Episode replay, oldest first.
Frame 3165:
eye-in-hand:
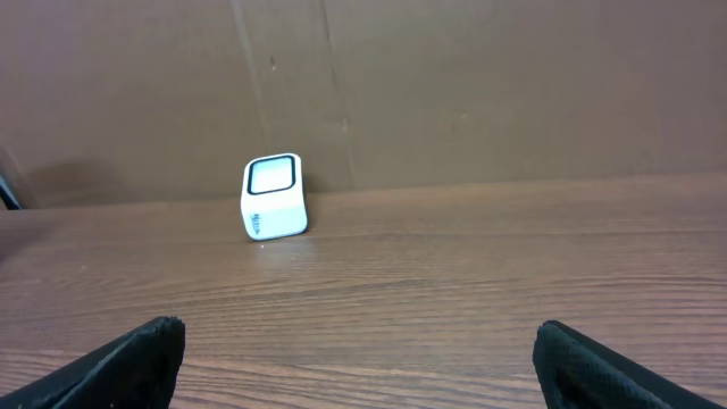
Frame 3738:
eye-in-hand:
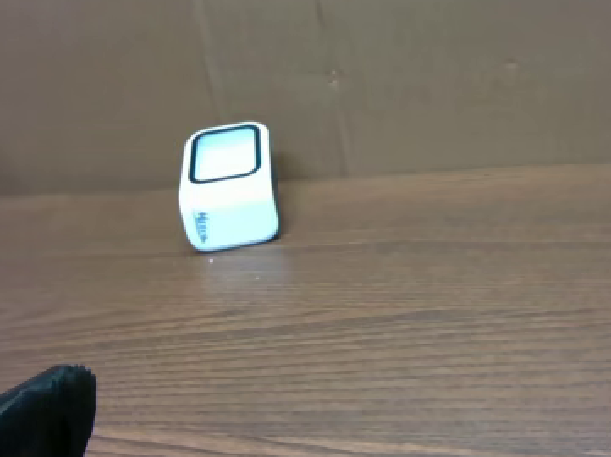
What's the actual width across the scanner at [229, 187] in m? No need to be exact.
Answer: 0.09
